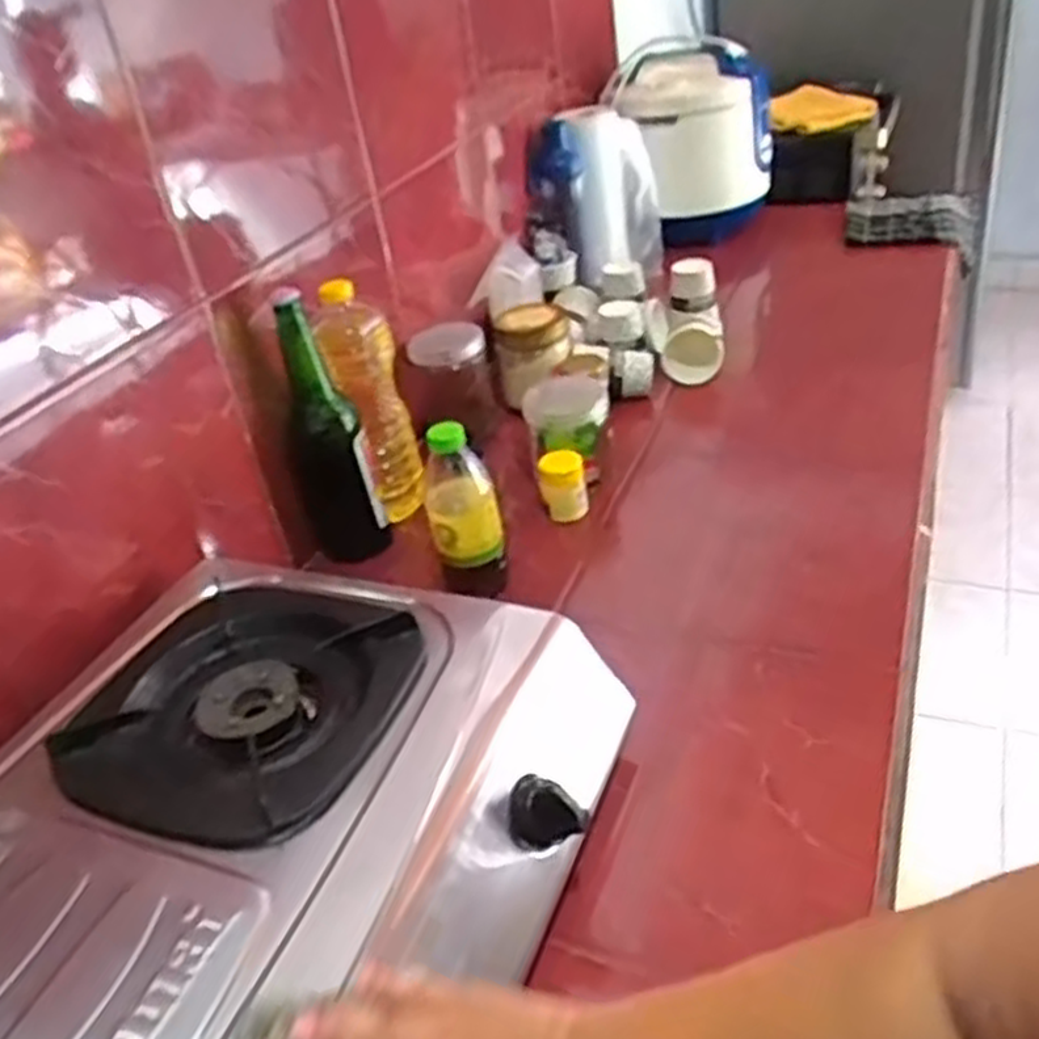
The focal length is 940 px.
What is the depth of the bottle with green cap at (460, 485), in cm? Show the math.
Opposite edges: (440, 421), (477, 568)
True size ≈ 14.1 cm
Size in the image = √((477 - 440)² + (568 - 421)²) = 152 px
Depth = focal length · true size / size in the image = 940 · 14.1 / 152 = 87.2 cm
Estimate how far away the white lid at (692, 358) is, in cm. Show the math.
Opposite edges: (692, 321), (692, 387)
True size ≈ 8.9 cm
Size in the image = 387 - 321 = 66 px
Depth = focal length · true size / size in the image = 940 · 8.9 / 66 = 126.8 cm
